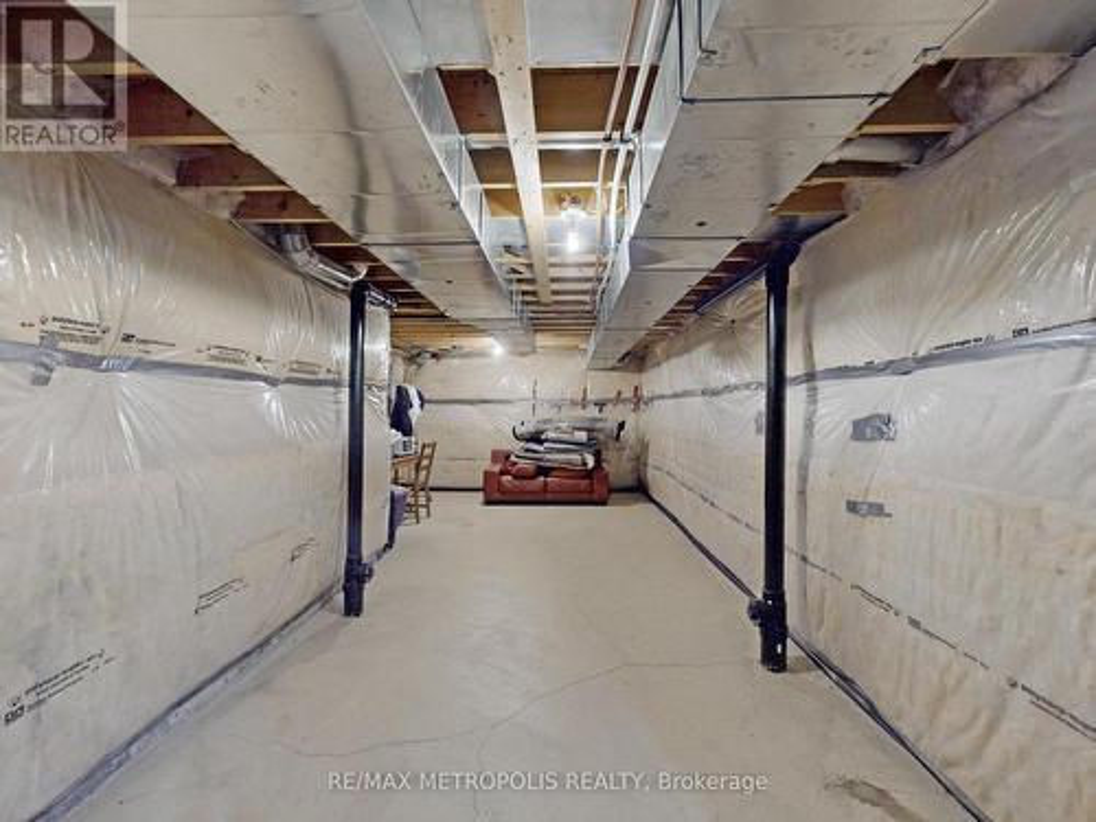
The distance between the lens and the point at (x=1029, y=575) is 2.24 metres.
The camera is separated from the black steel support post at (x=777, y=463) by 3.41 metres.
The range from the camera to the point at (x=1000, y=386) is 2.33 metres.
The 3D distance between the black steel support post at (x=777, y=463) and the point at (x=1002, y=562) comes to 1.20 metres.
